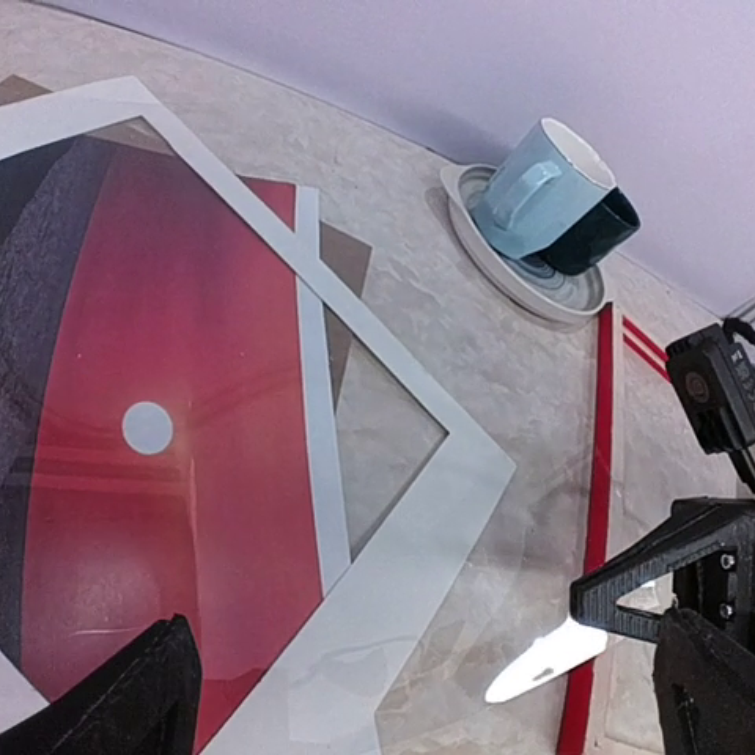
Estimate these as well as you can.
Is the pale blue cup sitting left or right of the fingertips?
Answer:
right
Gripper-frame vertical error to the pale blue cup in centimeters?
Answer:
up by 5 centimetres
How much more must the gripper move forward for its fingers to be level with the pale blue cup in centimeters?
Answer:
about 36 centimetres
